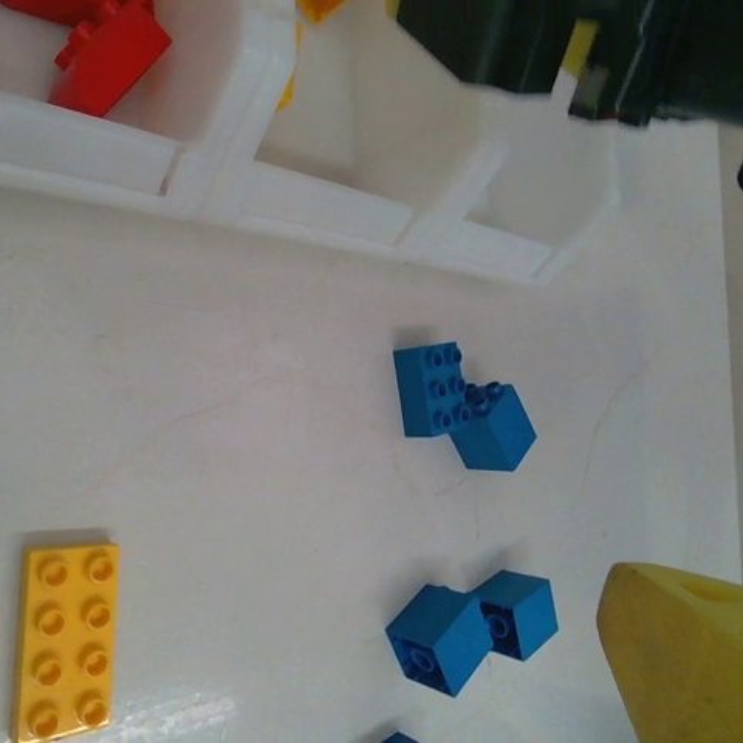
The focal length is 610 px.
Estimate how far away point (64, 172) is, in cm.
19.4
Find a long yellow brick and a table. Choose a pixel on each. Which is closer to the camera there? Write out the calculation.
Long yellow brick: pixel (68, 638), depth ≈ 20.8 cm
Table: pixel (177, 403), depth ≈ 25.1 cm
Depths: 20.8 < 25.1
Answer: long yellow brick
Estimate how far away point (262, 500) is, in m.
0.272
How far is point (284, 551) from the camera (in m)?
0.277
